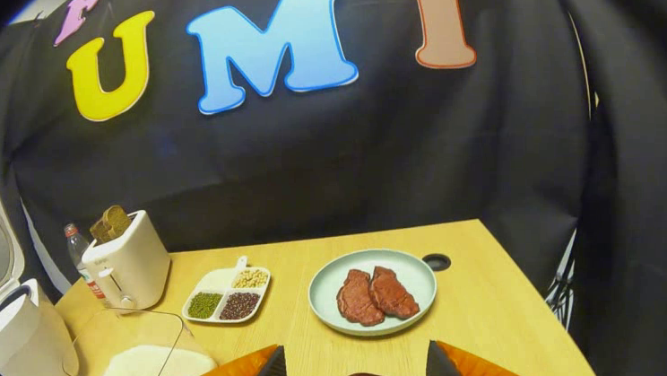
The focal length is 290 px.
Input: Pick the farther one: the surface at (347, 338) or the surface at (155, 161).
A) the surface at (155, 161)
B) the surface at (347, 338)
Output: A
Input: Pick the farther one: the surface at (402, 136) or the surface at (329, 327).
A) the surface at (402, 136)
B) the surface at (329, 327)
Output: A
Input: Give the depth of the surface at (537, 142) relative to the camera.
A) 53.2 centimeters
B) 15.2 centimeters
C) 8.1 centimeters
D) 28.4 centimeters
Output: A
